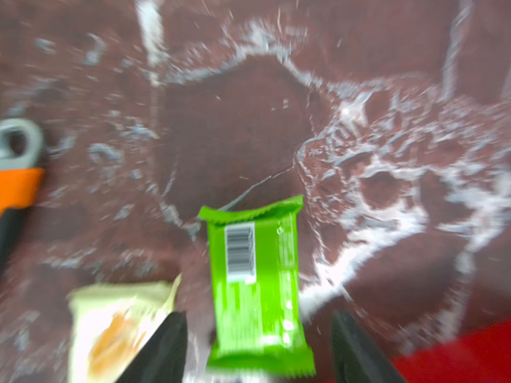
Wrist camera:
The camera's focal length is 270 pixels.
(1) How far off are the gripper fingertips from the green packet at (255, 263)?
Solution: 40 mm
